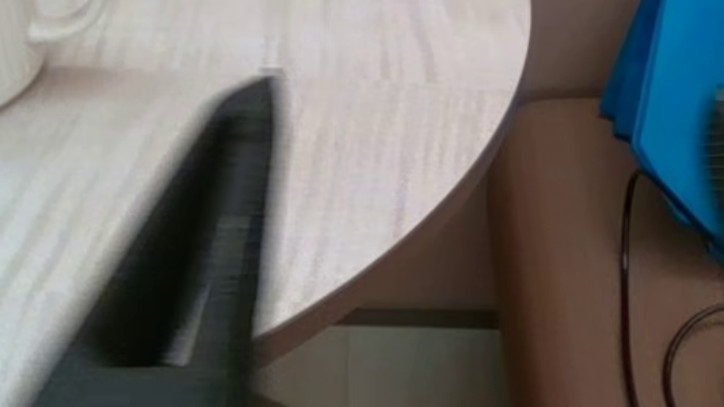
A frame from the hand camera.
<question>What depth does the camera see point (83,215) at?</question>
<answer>0.352 m</answer>
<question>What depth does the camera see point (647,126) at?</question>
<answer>0.659 m</answer>
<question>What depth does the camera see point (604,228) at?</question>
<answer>0.714 m</answer>
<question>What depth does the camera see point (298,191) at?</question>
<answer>0.358 m</answer>
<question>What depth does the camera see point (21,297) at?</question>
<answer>0.326 m</answer>
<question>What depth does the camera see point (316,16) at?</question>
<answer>0.442 m</answer>
